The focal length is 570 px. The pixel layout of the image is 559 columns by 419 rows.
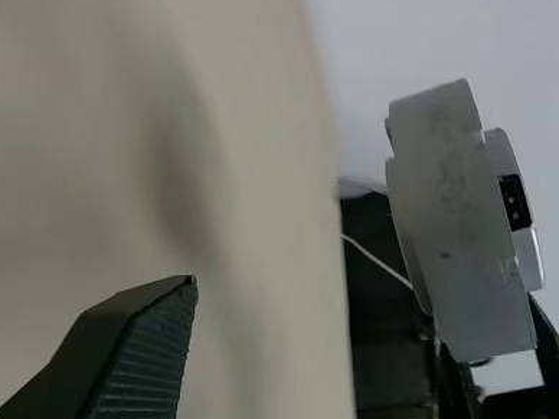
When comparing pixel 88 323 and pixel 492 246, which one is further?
pixel 492 246

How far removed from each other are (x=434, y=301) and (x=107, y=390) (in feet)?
0.299

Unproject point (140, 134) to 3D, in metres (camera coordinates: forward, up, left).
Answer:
(0.213, 0.027, 0.050)

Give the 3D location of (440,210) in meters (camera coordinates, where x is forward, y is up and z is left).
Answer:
(0.130, 0.000, -0.038)

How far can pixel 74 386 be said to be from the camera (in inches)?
2.53

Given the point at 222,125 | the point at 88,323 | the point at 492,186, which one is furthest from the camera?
the point at 222,125

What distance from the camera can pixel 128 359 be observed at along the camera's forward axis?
72mm

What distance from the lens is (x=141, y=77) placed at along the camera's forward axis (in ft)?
0.730

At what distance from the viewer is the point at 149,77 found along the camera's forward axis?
228 mm

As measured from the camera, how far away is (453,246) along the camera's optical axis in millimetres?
130

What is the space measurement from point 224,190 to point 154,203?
8.6 cm

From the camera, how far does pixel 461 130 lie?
0.436ft

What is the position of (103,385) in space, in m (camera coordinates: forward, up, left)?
(0.065, -0.020, 0.020)

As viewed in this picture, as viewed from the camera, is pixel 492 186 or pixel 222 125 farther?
pixel 222 125

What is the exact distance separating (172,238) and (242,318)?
90 millimetres

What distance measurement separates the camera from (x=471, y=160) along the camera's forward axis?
0.424 feet

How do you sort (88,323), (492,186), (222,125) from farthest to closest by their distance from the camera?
(222,125) → (492,186) → (88,323)

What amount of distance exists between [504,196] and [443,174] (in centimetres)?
1.6

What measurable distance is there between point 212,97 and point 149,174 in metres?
0.101

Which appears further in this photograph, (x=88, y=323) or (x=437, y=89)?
(x=437, y=89)

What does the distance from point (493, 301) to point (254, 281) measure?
21.0 cm

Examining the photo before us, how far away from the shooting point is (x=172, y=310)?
93mm

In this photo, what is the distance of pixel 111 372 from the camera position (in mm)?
67
